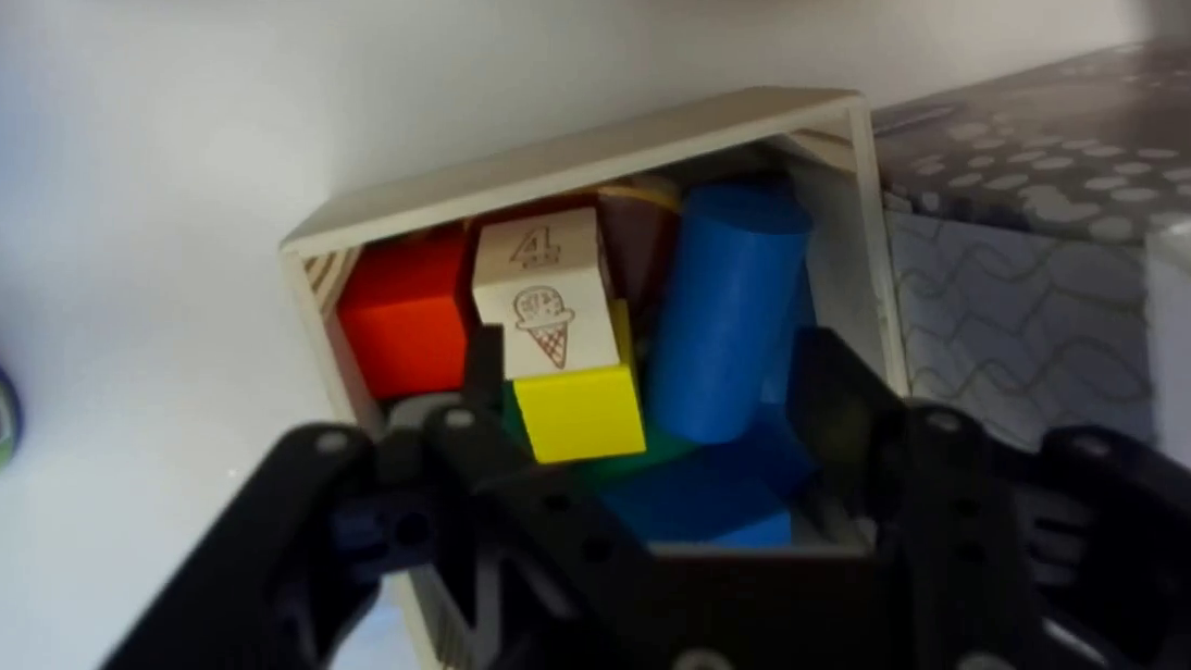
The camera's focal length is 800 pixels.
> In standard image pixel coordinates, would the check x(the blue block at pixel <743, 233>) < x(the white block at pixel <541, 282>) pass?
no
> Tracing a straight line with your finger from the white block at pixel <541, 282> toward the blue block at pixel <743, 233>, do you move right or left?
right
